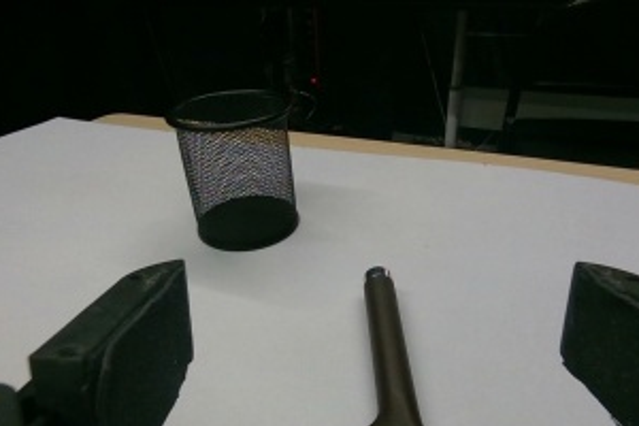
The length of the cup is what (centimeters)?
Somewhere around 12.3 cm.
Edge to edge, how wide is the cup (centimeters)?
Just about 7.3 cm.
